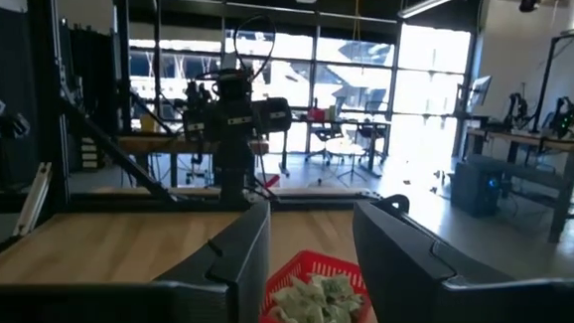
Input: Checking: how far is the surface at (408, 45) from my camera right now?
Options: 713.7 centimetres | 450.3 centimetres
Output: 450.3 centimetres
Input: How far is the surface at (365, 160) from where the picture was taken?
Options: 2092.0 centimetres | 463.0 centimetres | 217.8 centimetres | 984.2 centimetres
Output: 463.0 centimetres
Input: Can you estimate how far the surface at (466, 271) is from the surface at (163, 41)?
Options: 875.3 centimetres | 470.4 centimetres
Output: 470.4 centimetres
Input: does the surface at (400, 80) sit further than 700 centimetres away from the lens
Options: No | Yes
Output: No
